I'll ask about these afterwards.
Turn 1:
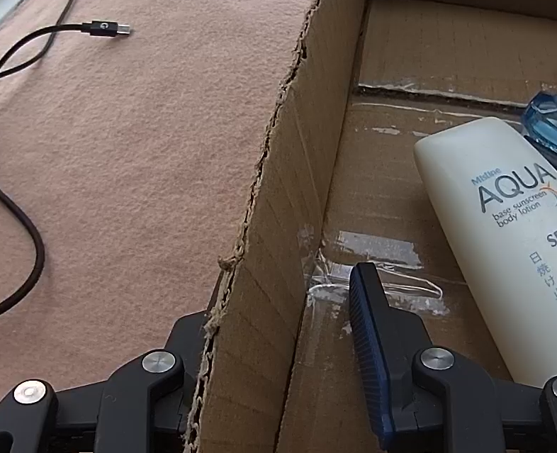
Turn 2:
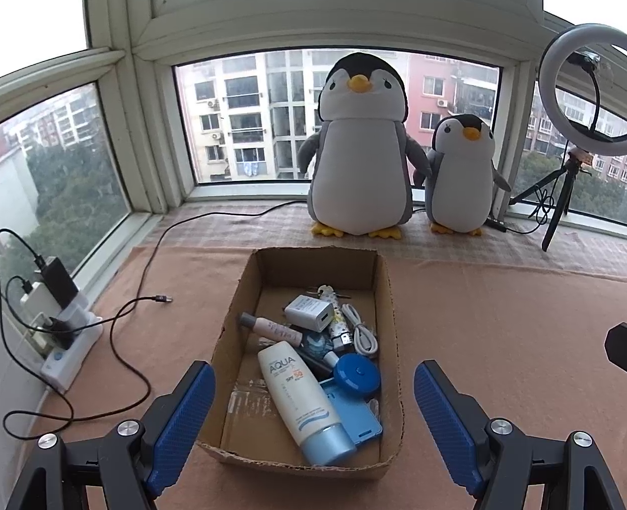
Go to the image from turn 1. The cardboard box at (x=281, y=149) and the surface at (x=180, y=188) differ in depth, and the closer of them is the cardboard box at (x=281, y=149).
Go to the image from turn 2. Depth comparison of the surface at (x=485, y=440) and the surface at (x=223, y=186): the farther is the surface at (x=223, y=186).
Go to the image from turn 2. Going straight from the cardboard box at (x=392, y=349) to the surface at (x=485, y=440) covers 8.9 inches.
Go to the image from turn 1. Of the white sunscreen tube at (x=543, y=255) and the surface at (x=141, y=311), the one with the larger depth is the surface at (x=141, y=311).
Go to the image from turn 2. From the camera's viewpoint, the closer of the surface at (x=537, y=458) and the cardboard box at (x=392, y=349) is the surface at (x=537, y=458).
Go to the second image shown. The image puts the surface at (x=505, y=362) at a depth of 12.3 inches.
